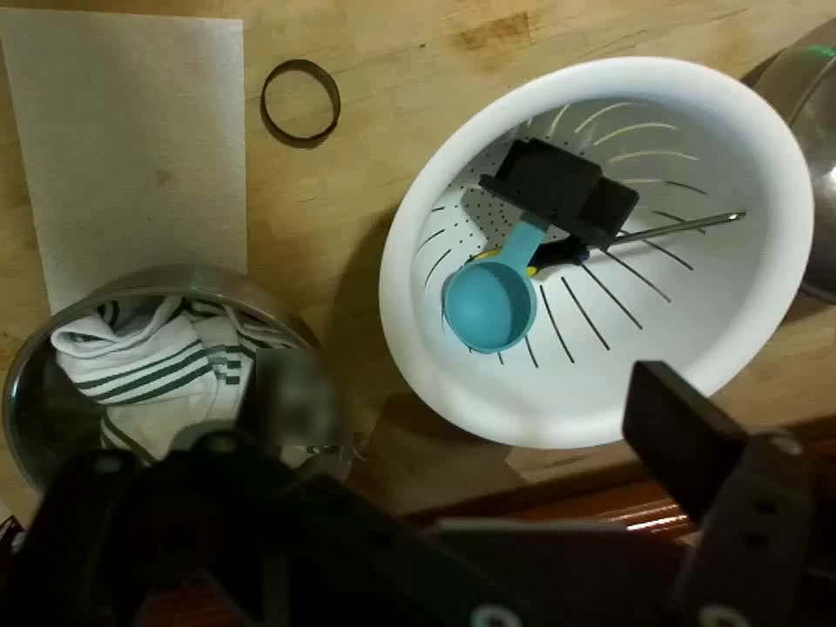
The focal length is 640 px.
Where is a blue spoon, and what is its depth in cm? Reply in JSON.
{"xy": [488, 294], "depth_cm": 50.4}
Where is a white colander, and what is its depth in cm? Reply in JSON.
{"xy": [677, 299], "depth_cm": 48.1}
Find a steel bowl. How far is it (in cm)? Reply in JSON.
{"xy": [820, 77], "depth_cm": 38.7}
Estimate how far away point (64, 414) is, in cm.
53.5
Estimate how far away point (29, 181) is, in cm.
52.8
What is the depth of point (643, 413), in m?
0.151
